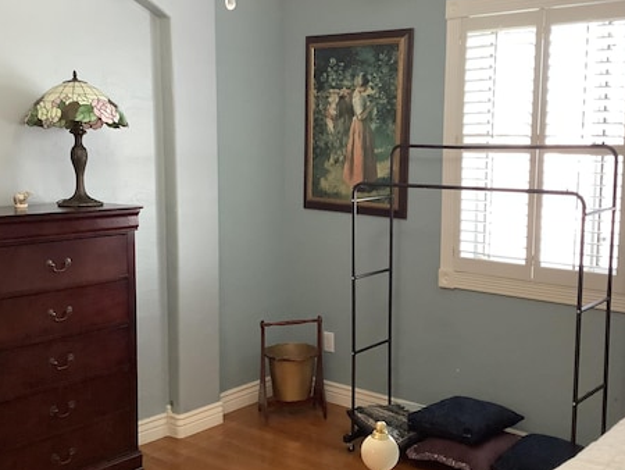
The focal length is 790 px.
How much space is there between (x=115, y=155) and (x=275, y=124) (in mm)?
1128

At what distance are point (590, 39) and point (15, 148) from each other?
249 centimetres

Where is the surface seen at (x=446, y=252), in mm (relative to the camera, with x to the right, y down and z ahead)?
(670, 87, 3968)

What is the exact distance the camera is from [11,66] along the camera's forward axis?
3281 mm

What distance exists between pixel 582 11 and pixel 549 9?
152mm

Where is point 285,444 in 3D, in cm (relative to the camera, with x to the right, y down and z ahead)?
(-13, 104, 393)

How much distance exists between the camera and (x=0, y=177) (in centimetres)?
327

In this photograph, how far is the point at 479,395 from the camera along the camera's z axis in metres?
3.93

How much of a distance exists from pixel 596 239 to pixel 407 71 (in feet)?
4.12

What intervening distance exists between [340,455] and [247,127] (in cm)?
182

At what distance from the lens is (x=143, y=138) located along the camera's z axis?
383 cm

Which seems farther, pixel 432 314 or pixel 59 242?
pixel 432 314

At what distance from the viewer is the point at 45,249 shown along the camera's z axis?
3.02 metres

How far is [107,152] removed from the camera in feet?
12.0

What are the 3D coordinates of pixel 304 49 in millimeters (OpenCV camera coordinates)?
(-43, -1036, 4443)

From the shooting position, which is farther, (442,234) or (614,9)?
(442,234)

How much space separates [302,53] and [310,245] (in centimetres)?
108

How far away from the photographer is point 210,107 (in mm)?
4043

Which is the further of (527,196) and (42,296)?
(527,196)

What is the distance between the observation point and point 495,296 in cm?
384

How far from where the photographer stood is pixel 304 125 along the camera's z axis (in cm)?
448
